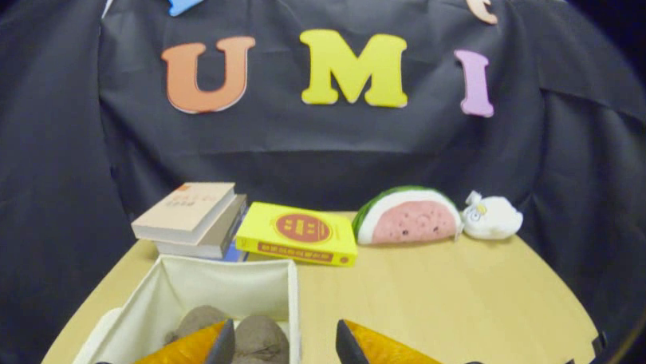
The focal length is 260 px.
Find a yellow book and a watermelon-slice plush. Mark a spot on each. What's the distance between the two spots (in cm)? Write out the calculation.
Yellow book: pixel (282, 232), depth ~ 56.0 cm
Watermelon-slice plush: pixel (410, 214), depth ~ 57.8 cm
Offset across the image ~ 30.8 cm
Depth offset = 57.8 - 56.0 = 1.8 cm
Straight-line distance = sqrt(offset across the image**2 + depth offset**2) = sqrt(30.8**2 + 1.8**2) = 30.9 cm
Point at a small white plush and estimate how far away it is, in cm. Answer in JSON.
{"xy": [491, 218], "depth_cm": 55.6}
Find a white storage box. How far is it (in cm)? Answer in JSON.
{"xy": [246, 288], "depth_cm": 31.2}
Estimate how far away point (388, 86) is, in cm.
72.7
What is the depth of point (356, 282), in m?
0.489
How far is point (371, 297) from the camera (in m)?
0.445
